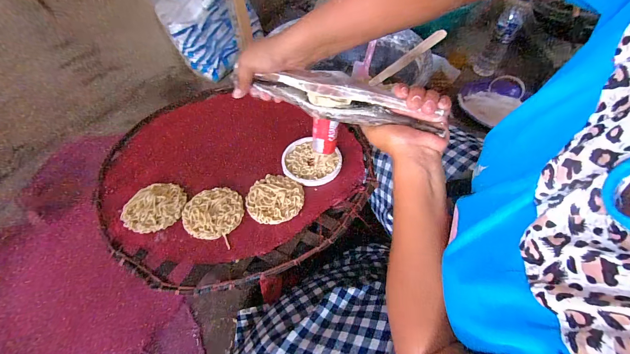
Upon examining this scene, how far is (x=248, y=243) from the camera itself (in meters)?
0.357

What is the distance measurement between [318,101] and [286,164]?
4.66 inches

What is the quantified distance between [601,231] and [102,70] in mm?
1008

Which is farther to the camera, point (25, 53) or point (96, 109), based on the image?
point (96, 109)

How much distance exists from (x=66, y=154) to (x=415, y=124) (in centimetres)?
86.8

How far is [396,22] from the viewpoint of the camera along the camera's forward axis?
1.053 ft

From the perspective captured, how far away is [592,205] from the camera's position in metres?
0.166

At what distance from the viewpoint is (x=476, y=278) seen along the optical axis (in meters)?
0.207

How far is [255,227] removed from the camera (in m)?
0.373

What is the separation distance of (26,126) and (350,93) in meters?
0.815

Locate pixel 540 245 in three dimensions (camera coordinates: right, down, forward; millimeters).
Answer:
(138, 42, 173)

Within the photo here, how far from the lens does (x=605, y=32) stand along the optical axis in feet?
0.640

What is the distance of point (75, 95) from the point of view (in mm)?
741

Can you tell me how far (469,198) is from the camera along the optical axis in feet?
0.871

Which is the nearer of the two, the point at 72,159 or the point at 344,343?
the point at 344,343

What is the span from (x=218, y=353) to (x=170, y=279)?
22.2 centimetres

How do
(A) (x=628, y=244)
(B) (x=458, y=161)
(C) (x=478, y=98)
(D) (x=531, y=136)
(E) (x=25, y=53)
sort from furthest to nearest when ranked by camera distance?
(C) (x=478, y=98)
(E) (x=25, y=53)
(B) (x=458, y=161)
(D) (x=531, y=136)
(A) (x=628, y=244)

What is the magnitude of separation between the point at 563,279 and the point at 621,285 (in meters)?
0.024

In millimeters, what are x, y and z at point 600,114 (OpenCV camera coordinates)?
(185, -41, 183)

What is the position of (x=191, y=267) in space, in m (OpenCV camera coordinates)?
(-0.148, 0.109, 0.340)

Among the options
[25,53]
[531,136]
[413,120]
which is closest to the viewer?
[531,136]

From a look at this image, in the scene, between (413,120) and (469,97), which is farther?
(469,97)

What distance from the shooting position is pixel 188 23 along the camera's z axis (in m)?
0.801
